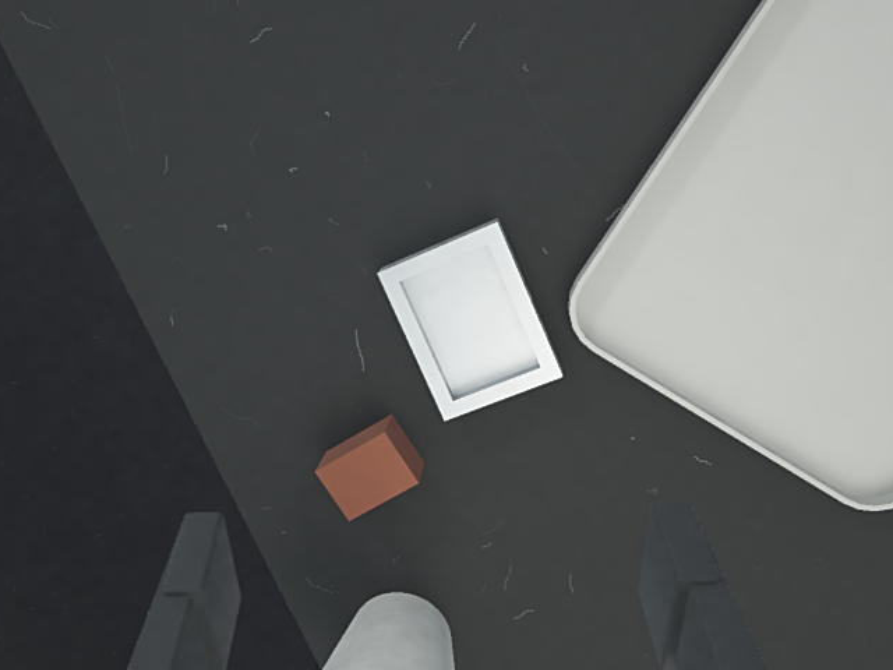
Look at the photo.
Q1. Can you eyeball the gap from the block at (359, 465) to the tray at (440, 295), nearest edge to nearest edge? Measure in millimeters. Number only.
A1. 27

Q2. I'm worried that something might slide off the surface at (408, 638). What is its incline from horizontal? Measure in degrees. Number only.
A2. 82

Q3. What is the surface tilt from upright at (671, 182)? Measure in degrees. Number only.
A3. 90

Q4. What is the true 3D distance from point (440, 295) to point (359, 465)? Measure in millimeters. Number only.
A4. 97

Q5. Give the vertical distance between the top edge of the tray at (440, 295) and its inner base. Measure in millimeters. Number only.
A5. 8

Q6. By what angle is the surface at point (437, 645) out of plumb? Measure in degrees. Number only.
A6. 8

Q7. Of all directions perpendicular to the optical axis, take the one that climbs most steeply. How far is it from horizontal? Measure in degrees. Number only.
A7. 16

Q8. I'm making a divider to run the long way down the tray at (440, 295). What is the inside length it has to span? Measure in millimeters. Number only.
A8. 67

